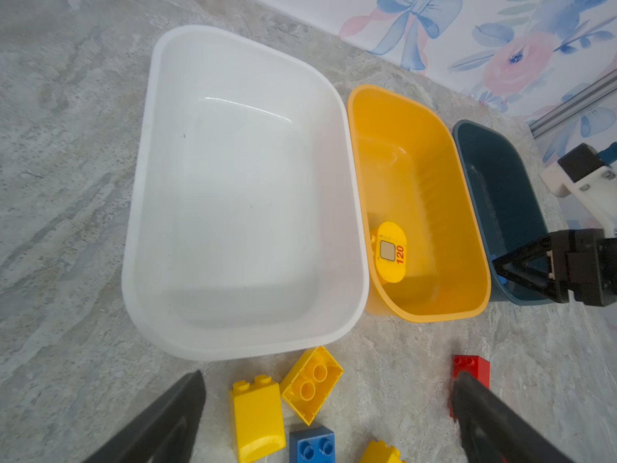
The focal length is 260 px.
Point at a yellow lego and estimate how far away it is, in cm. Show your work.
Position in the image: (255, 399)
Edges: (232, 422), (282, 415)
Size in pixels = sqrt((282 - 232)^2 + (422 - 415)^2) = 50 px
Actual size ≈ 3.3 cm
Depth = focal length * actual size / size in pixels = 260 * 3.3 / 50 = 17.2 cm
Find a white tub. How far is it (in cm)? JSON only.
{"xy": [247, 277], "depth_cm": 23.1}
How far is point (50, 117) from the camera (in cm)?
20.4
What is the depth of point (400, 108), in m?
0.32
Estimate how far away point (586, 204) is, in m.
0.27
